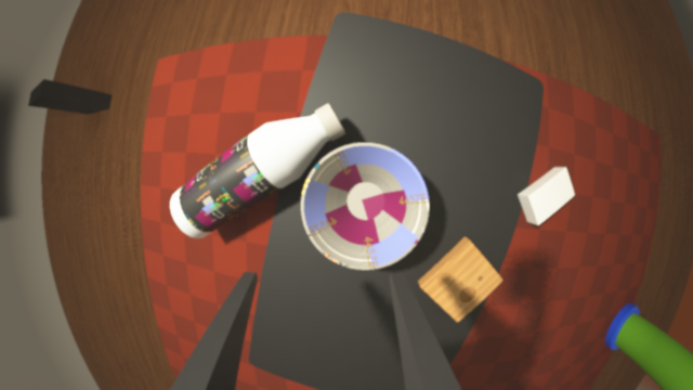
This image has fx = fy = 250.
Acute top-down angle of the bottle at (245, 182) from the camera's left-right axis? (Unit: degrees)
about 29 deg
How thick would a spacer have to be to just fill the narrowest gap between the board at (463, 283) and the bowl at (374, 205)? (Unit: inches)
about 2.4 in
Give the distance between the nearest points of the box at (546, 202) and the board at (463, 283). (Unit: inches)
about 2.5 in
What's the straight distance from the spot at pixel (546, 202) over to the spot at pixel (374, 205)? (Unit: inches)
about 7.0 in
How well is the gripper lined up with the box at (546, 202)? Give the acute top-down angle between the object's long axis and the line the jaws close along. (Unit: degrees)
about 29 deg
